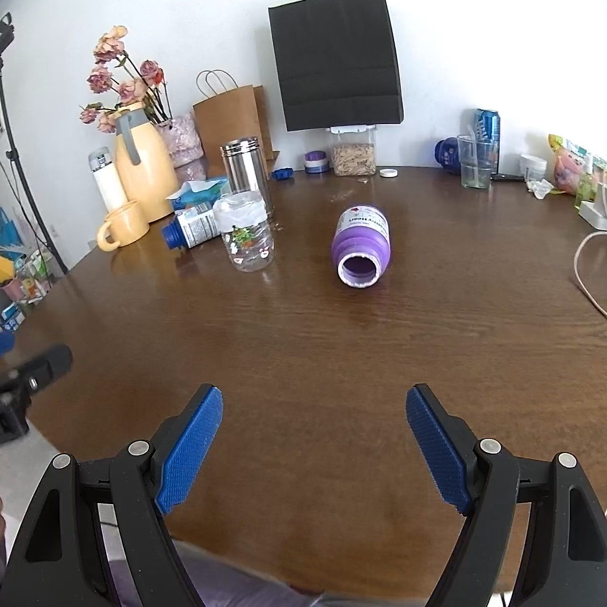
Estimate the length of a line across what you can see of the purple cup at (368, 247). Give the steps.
True size: about 6.0 cm
Opposite edges: (331, 247), (390, 247)
Apparent size = 390 - 331 = 59 px
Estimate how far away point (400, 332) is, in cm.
25.7
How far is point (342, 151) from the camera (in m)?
0.594
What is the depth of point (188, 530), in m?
0.145
